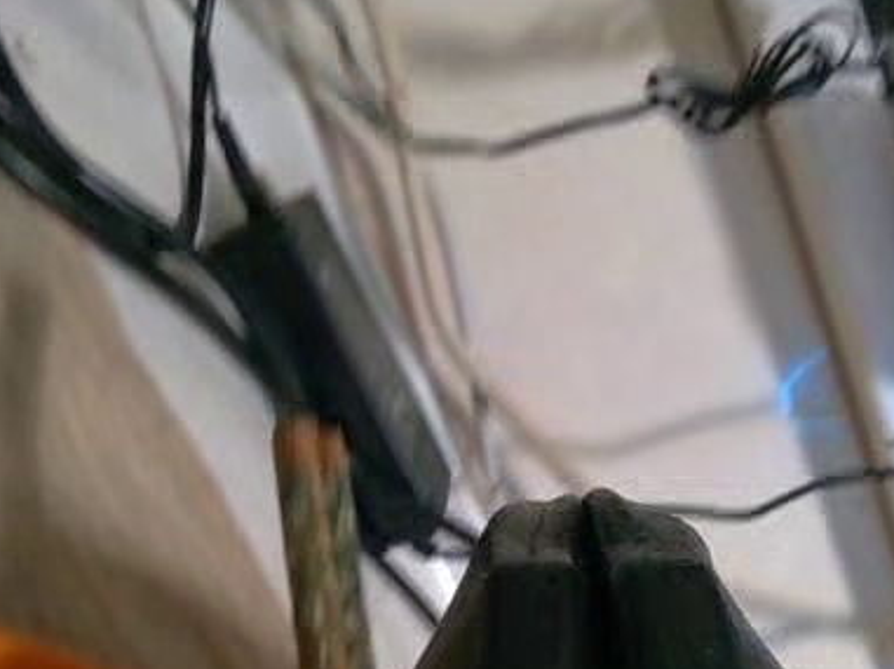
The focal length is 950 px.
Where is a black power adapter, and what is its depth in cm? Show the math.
Location: (282, 268)
Edges: (252, 213), (429, 542)
Size in the image = √((429 − 252)² + (542 − 213)²) = 374 px
Physical size ≈ 14.1 cm
Depth = focal length × physical size ÷ size in the image = 950 × 14.1 ÷ 374 = 35.8 cm
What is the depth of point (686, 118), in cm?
29.6
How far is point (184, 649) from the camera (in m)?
0.23
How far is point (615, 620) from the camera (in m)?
0.07
